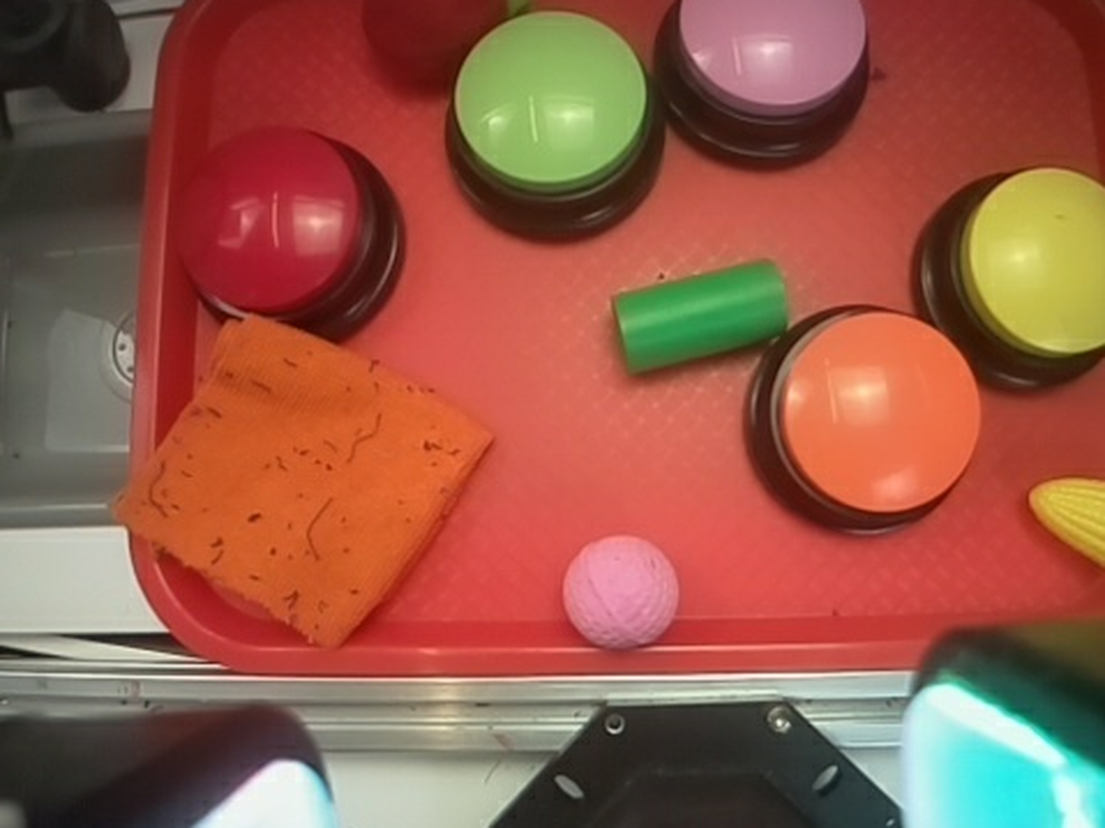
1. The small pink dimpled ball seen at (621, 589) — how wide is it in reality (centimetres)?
It's about 4.0 centimetres across.
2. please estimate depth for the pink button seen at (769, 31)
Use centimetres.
I'd estimate 27.0 centimetres.
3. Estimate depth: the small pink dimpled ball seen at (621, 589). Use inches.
9.9 inches, roughly.
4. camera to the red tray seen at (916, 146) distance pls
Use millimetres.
The camera is 299 millimetres from the red tray seen at (916, 146).
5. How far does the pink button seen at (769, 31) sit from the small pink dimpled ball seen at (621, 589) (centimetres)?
That's roughly 20.7 centimetres.
